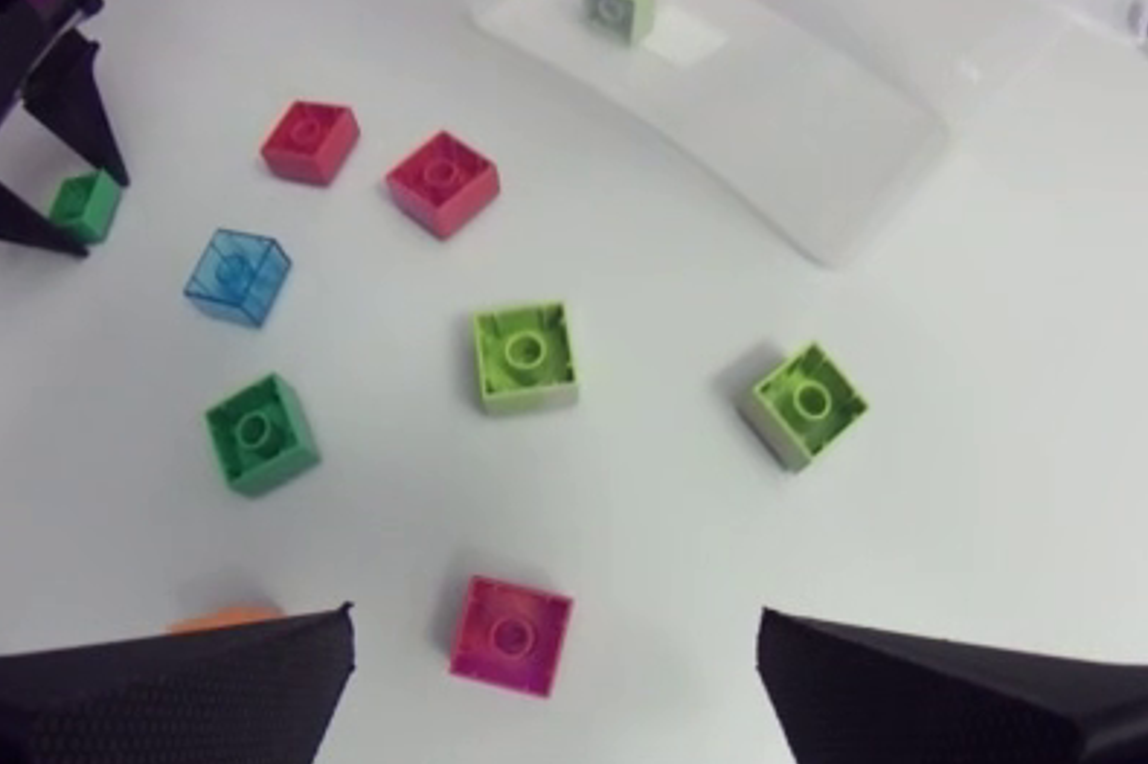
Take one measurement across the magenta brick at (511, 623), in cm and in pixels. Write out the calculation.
True span: about 3.2 cm
Endpoints: (497, 685), (521, 586)
Span in pixels = sqrt((521 - 497)^2 + (685 - 586)^2) = 102 px
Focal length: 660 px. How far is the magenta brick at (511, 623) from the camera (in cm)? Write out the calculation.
Depth = focal length * true span / span in pixels = 660 * 3.2 / 102 = 20.7 cm
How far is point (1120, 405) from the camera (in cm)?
23.2
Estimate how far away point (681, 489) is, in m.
0.226
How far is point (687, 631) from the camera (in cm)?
21.4
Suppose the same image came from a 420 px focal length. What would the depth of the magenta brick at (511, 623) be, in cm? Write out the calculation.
Depth = focal length * true span / span in pixels = 420 * 3.2 / 102 = 13.2 cm
